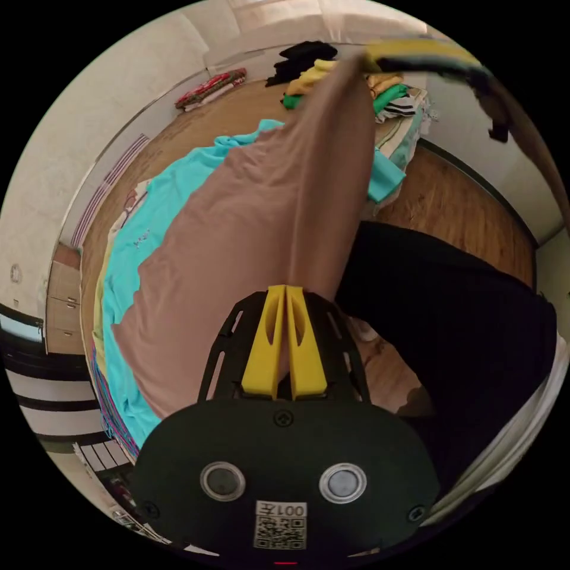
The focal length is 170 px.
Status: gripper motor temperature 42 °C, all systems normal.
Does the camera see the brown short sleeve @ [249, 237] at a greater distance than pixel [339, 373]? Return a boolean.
true
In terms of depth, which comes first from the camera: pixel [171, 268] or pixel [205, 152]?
pixel [171, 268]
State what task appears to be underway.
Someone seems to be handling or folding clothes with grippers.
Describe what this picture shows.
A fisheye view shows a black gripper with yellow fingers in front of brown fabric lying over turquoise fabric, with more clothes piled in the background and a person's dark-clothed leg on the right.
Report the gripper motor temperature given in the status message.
42 °C
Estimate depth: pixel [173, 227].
27.0 cm
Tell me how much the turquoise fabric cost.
Can't tell from the photo.
